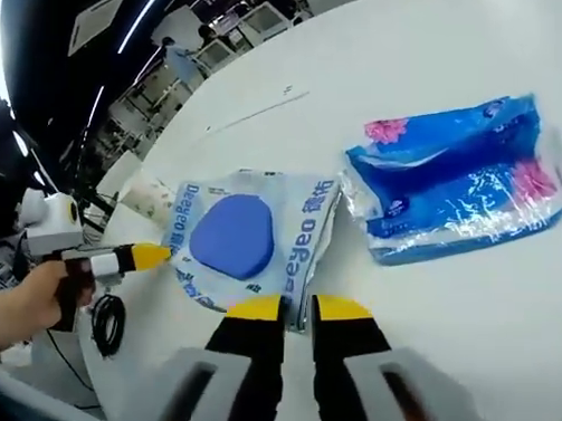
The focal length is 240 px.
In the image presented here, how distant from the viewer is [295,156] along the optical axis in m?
0.227

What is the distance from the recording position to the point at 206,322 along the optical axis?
18.0 cm

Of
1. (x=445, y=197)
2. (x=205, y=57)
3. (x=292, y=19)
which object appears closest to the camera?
(x=445, y=197)

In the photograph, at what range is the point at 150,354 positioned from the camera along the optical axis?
0.198 metres

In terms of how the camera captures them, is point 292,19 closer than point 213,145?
No

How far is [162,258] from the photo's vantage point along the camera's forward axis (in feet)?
0.793

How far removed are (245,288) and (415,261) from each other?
0.360ft

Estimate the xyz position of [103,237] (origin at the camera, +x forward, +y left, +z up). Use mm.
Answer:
(627, 600, -105)

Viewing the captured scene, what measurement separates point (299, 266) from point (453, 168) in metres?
0.107

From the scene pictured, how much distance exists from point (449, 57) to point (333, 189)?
214 mm

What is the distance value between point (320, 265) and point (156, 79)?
19.603ft

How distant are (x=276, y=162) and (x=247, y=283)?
0.131m

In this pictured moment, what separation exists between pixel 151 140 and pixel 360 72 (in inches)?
202.16

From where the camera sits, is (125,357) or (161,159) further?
(161,159)

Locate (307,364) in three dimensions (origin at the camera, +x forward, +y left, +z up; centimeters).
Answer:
(11.7, -1.4, -9.2)

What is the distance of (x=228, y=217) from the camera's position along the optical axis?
20.3cm

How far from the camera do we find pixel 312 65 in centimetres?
33.8

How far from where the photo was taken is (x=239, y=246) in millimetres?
177

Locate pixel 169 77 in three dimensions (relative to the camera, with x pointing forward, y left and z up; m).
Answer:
(4.384, 2.656, 3.005)

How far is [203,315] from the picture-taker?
0.185 metres

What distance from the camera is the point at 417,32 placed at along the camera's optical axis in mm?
222

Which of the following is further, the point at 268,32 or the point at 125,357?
the point at 268,32

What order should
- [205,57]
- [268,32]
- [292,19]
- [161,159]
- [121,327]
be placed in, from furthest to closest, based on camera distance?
1. [205,57]
2. [268,32]
3. [292,19]
4. [161,159]
5. [121,327]
